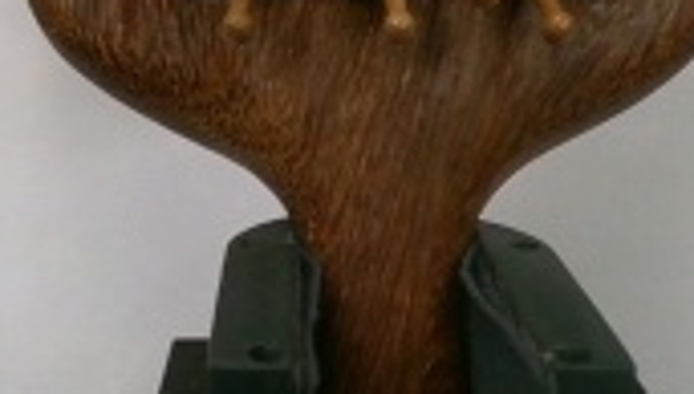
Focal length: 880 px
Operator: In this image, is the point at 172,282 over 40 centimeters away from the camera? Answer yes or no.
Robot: no
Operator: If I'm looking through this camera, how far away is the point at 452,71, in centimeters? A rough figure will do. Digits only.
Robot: 8
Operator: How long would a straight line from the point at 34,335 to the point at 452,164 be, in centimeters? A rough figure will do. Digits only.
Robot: 15
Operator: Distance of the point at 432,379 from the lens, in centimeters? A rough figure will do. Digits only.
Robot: 8
